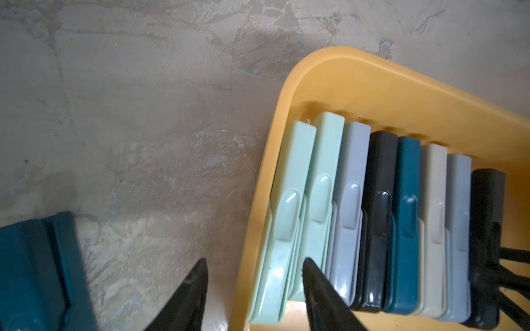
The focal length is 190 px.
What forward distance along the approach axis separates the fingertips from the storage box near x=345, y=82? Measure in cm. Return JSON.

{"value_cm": 8.0}

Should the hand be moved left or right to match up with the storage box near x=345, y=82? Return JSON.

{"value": "right"}

